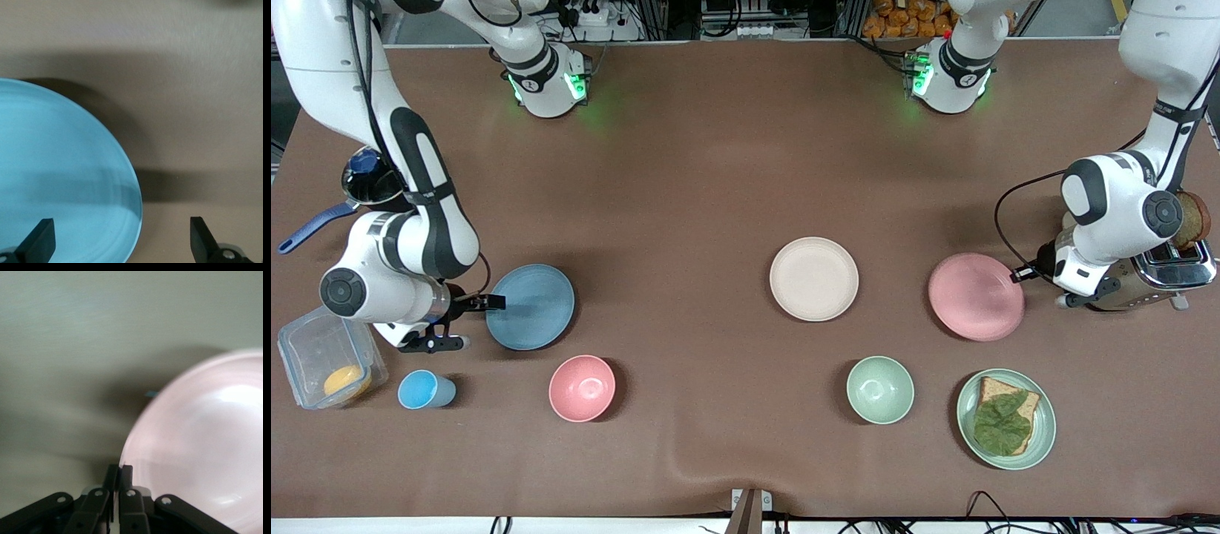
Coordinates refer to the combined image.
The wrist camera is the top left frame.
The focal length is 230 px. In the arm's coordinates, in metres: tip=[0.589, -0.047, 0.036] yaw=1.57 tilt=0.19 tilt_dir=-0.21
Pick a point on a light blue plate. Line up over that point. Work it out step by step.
Light blue plate: at (35, 171)
Spot straight below the gripper: (126, 199)
Gap right in the picture ≈ -0.075 m
Gap up in the picture ≈ 0.022 m
Picture right, in the arm's axes = (cos(yaw), sin(yaw)) = (cos(1.57), sin(1.57)) = (0.001, 1.000)
Picture up, in the arm's axes = (-sin(yaw), cos(yaw)) = (-1.000, 0.001)
Move = gap right × picture right + gap up × picture up = -0.075 × (0.001, 1.000) + 0.022 × (-1.000, 0.001) = (-0.022, -0.075) m
New position = tip + move = (0.589, -0.047) + (-0.022, -0.075) = (0.567, -0.122) m
Length of the move = √((-0.022)² + (-0.075)²) = 0.078 m
Lined up to begin with (within 0.02 m)? 0.078 ≥ 0.02, so no
